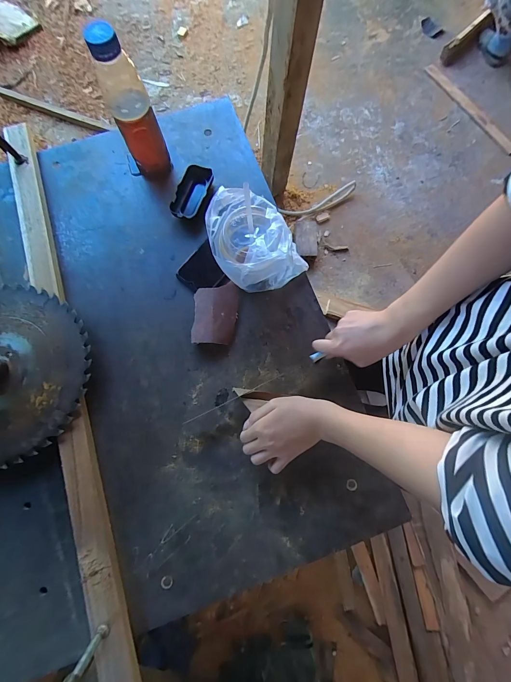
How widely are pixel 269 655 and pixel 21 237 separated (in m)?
1.36

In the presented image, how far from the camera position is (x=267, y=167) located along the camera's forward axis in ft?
3.99

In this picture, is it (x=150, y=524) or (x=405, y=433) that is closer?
(x=405, y=433)

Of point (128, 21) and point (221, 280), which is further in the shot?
point (128, 21)

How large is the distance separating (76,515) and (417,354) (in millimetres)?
539

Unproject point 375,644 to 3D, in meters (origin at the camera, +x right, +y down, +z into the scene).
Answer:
(0.401, 1.017, 1.007)

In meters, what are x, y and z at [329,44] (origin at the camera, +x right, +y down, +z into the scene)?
(0.394, -1.589, 1.611)

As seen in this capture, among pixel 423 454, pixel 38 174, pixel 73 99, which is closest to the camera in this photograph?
pixel 423 454

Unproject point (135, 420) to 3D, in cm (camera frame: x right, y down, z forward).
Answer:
(-19.4, 12.8, 48.5)

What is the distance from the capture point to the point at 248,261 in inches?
15.95

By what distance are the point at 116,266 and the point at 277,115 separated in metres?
0.87

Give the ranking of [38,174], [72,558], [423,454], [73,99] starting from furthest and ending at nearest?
[73,99] → [38,174] → [72,558] → [423,454]

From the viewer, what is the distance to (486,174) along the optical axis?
1.44 meters

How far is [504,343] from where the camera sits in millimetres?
296

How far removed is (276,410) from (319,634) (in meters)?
1.07

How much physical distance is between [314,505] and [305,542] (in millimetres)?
51

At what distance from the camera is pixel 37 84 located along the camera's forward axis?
1.48 metres

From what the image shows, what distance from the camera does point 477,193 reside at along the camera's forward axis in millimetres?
1423

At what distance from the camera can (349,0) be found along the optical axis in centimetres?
169.8

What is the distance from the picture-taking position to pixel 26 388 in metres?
0.47

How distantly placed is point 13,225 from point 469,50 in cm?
230.0

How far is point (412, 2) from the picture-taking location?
5.610 ft

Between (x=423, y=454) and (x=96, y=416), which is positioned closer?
(x=423, y=454)
